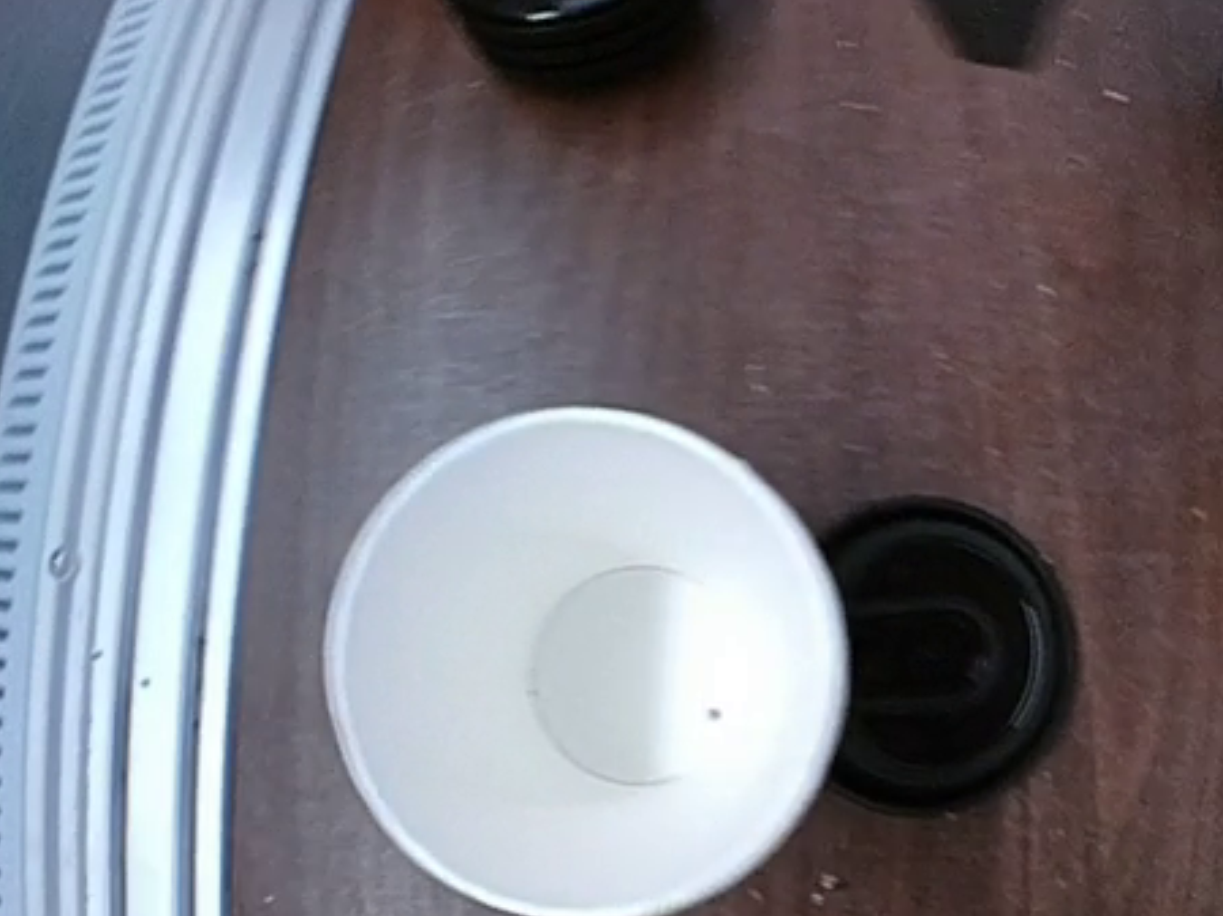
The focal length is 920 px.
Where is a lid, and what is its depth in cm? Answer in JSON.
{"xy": [958, 612], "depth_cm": 23.3}
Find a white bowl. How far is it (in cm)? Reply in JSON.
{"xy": [582, 659], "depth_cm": 26.2}
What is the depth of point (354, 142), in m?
0.296
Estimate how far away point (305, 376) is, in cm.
28.5
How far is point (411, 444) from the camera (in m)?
0.278
